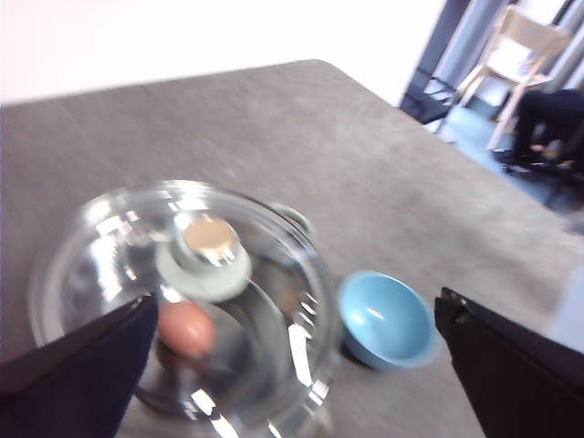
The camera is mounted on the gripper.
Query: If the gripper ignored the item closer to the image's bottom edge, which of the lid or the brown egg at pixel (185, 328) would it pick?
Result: The lid
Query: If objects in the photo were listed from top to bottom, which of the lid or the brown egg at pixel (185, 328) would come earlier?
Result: The lid
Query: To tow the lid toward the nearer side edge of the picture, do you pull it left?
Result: Yes
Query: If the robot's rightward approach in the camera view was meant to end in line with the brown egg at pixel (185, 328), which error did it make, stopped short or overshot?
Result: Overshot
